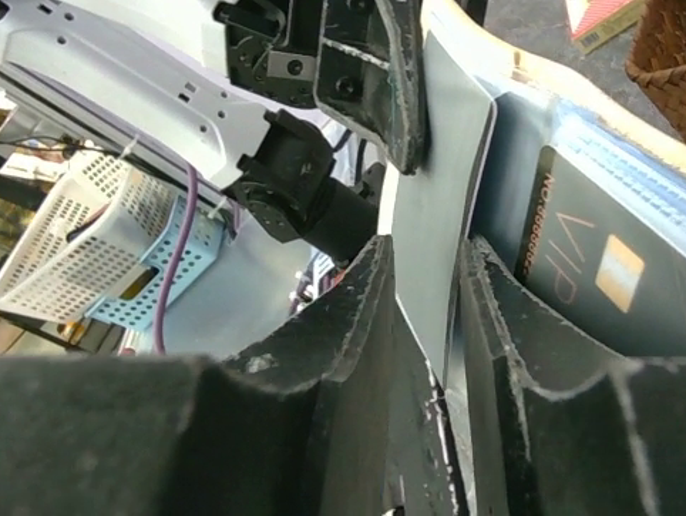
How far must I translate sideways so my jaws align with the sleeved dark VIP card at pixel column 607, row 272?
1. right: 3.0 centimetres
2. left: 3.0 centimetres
1. right: 3.0 centimetres
